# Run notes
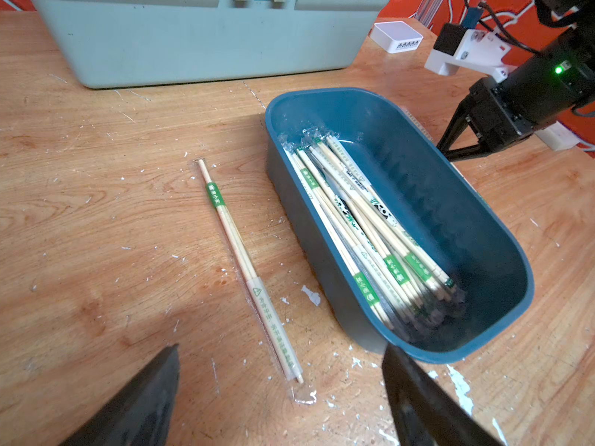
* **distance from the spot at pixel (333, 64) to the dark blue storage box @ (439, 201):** 10.6 in
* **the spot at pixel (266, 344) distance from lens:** 7.4 in
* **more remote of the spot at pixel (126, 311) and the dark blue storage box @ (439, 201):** the dark blue storage box @ (439, 201)
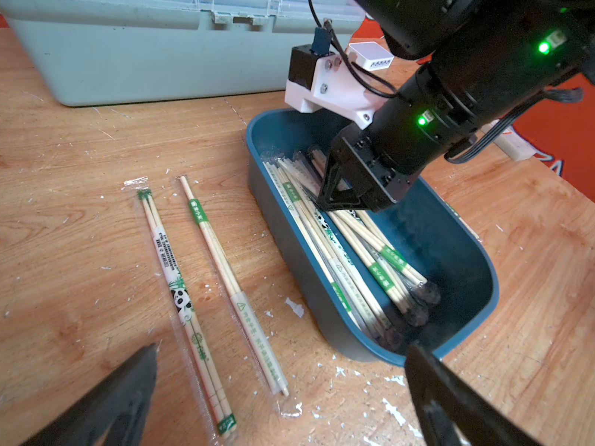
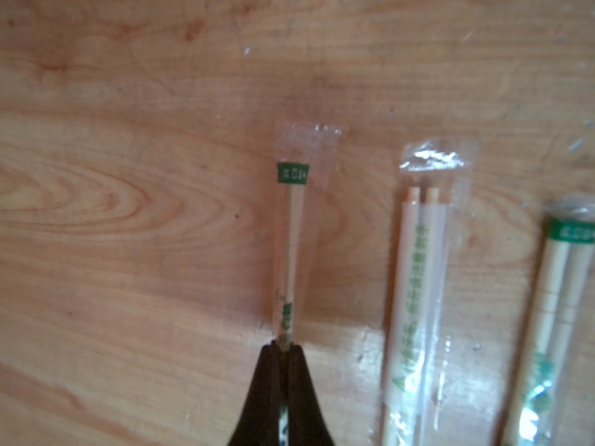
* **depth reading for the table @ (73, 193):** 4.3 in
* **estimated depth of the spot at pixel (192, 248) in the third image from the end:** 8.2 in
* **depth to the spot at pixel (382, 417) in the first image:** 7.4 in
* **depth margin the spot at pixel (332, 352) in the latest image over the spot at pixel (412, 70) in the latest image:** 0.8 in
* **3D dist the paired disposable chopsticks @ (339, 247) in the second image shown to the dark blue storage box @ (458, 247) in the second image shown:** 4.4 in
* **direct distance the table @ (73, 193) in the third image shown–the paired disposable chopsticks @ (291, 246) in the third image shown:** 4.2 in
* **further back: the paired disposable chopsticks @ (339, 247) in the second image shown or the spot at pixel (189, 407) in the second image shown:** the paired disposable chopsticks @ (339, 247) in the second image shown
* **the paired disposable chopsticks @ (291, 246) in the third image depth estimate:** 3.8 in
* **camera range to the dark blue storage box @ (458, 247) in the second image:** 10.0 in
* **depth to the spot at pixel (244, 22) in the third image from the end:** 10.9 in
